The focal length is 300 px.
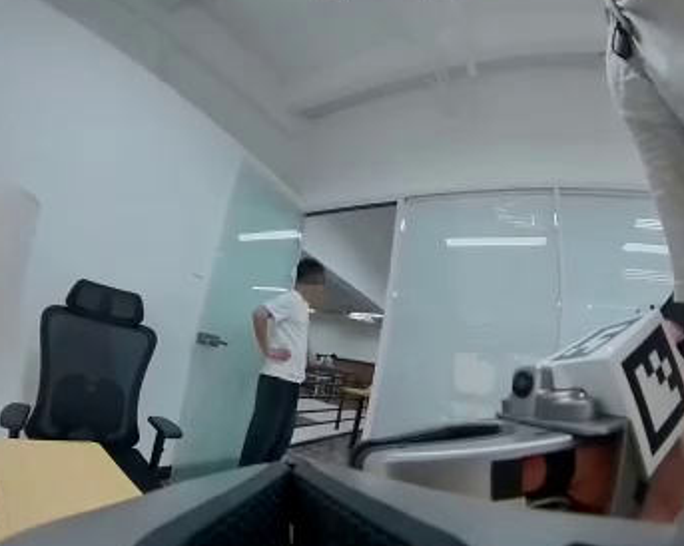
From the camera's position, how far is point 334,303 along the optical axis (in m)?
4.099

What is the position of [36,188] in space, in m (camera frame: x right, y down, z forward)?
(-1.352, -0.455, 0.952)

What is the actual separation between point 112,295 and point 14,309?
45.84 inches

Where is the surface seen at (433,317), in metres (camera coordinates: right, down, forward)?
(0.599, 0.281, 1.955)

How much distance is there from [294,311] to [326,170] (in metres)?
1.424

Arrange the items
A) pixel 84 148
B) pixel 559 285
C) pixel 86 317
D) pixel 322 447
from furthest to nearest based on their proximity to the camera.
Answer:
pixel 322 447, pixel 559 285, pixel 84 148, pixel 86 317

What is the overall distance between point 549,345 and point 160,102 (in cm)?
271.5

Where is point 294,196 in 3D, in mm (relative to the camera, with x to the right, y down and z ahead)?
(-401, -675, 2602)

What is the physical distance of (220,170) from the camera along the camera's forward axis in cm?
195.5

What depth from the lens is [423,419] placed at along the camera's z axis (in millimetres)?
1771

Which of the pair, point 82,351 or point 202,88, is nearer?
point 82,351

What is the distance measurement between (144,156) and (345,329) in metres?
3.417

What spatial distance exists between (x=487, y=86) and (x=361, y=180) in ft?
4.361

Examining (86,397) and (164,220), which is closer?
(86,397)

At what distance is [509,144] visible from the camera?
6.955ft

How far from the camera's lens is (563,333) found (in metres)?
1.616

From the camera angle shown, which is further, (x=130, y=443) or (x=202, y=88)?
(x=202, y=88)

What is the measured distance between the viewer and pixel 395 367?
1937mm

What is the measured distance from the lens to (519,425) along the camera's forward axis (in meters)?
0.157

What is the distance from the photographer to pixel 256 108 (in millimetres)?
2402

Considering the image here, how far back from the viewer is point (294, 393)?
1.930 m

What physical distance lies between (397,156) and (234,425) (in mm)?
2457

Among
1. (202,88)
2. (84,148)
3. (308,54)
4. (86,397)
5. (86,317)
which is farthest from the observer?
(308,54)
